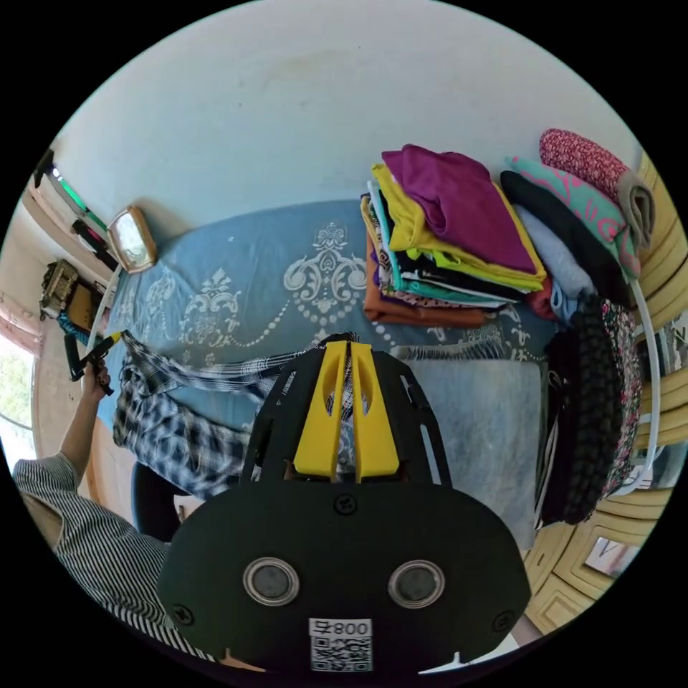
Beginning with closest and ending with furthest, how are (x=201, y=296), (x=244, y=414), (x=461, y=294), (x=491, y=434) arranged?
(x=491, y=434) → (x=461, y=294) → (x=244, y=414) → (x=201, y=296)

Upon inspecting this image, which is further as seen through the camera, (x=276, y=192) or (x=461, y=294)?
(x=276, y=192)

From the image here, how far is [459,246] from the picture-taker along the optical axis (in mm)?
287

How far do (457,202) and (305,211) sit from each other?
24.67 inches

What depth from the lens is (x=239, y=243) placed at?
700 mm

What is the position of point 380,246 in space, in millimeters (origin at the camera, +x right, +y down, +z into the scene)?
(90, -247, 446)

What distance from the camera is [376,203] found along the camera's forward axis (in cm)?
48.1

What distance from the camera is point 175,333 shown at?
0.632m

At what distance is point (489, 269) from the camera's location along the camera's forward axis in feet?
1.081

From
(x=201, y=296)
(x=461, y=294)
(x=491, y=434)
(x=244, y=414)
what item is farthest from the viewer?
(x=201, y=296)

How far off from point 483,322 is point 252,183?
975mm

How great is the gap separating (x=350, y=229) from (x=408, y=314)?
396 mm

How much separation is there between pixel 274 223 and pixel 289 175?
21.1 cm

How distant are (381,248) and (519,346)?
47.2 centimetres

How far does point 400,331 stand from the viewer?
508 mm

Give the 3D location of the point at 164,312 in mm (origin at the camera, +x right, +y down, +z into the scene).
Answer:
(-806, -166, 680)

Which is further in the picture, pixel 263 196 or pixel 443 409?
pixel 263 196

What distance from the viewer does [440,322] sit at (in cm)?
47.8

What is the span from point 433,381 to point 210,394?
0.613 meters

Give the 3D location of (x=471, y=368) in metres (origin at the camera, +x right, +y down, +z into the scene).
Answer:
(0.201, 0.031, 0.276)

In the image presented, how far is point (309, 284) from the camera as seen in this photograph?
0.591 metres

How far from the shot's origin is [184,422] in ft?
1.688

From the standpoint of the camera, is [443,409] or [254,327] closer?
[443,409]
